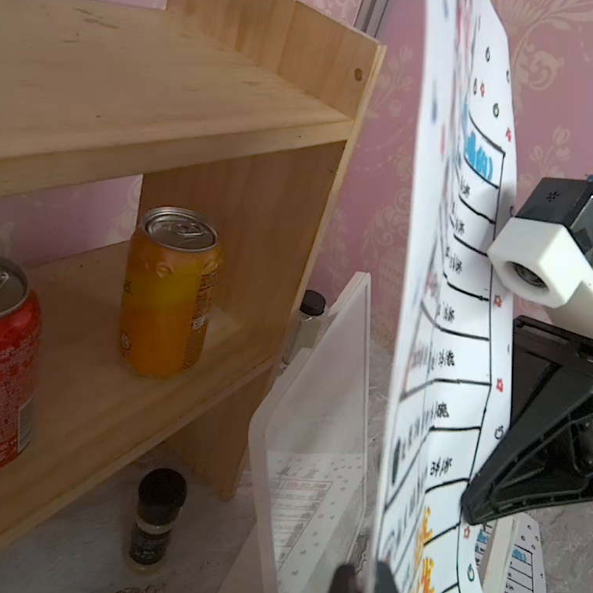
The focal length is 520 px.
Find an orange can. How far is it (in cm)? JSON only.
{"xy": [167, 290], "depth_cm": 36.4}
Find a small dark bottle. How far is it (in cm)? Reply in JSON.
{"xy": [156, 513], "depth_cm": 46.2}
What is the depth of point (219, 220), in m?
0.47
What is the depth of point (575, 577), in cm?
68.9
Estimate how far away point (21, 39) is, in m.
0.28
